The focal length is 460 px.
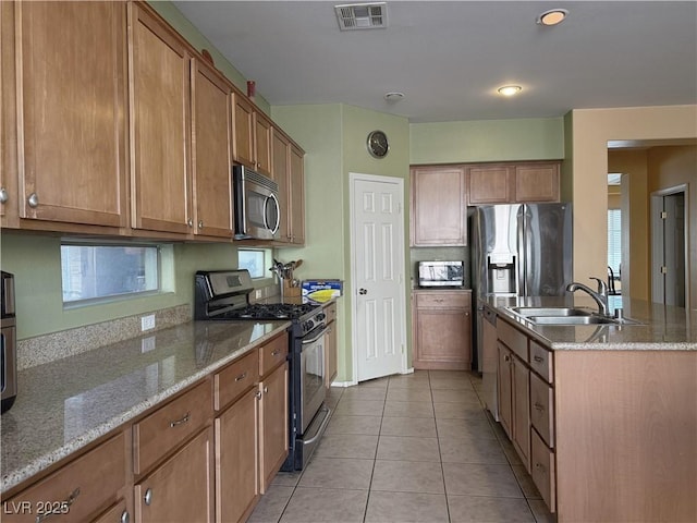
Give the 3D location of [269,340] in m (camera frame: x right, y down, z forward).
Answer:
(-0.39, 0.39, 2.26)

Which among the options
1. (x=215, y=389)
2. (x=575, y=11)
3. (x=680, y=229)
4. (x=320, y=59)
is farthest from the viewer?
(x=680, y=229)

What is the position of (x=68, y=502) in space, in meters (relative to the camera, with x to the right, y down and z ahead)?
(-0.57, 0.49, 0.94)

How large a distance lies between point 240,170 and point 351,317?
2.17 metres

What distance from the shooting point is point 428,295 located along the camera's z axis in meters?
4.93

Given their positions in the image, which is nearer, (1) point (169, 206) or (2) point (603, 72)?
(1) point (169, 206)

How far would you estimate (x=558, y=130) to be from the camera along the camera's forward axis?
485cm

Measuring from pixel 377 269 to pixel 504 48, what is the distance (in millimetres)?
2244

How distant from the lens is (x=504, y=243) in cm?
460

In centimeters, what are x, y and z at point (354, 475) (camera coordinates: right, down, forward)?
(3, 121, 260)

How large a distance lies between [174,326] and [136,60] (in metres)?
1.39

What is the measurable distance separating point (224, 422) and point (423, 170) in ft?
12.9

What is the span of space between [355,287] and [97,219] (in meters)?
3.12

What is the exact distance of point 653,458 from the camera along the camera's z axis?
1.82m

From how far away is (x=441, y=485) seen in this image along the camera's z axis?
8.13 feet

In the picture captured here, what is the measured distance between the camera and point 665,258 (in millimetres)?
6129

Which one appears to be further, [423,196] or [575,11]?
[423,196]

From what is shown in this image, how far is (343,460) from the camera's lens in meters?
2.79

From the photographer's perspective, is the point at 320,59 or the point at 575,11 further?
the point at 320,59

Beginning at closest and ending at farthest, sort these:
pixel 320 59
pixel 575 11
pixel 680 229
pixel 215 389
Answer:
pixel 215 389 < pixel 575 11 < pixel 320 59 < pixel 680 229

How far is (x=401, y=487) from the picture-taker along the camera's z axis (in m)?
2.46

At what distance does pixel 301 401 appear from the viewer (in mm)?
2621

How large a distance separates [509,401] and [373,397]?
60.2 inches
